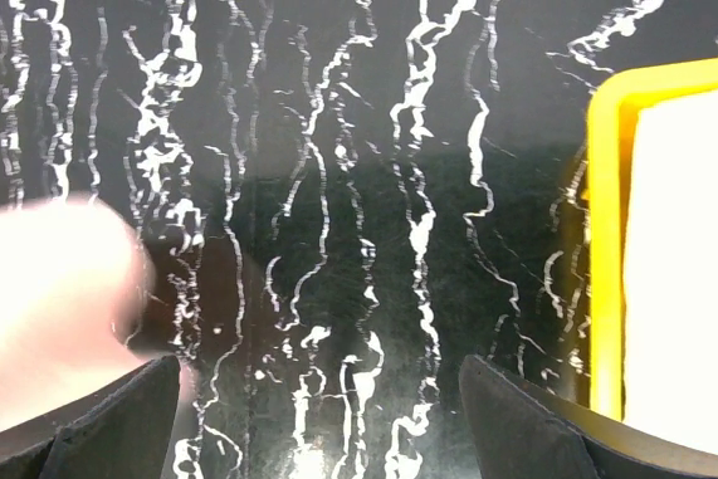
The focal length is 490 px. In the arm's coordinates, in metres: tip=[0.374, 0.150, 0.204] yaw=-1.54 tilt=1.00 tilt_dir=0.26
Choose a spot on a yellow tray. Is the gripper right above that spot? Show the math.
Yellow tray: pixel (634, 91)
Going straight down, the gripper lands at: (419, 357)
Error right in the picture: about 0.118 m
Error up in the picture: about 0.130 m
Picture right, in the arm's axes = (cos(yaw), sin(yaw)) = (cos(-1.54), sin(-1.54)) = (0.031, -1.000)
Picture up, in the arm's axes = (-sin(yaw), cos(yaw)) = (1.000, 0.031)
Move = error right * picture right + error up * picture up = 0.118 * (0.031, -1.000) + 0.130 * (1.000, 0.031) = (0.134, -0.114) m
Goal = tip + move = (0.374, 0.150) + (0.134, -0.114) = (0.508, 0.036) m
Length of the move = sqrt(0.134^2 + (-0.114)^2) = 0.176 m
Lined up (within 0.02 m)? 0.176 >= 0.02, so no
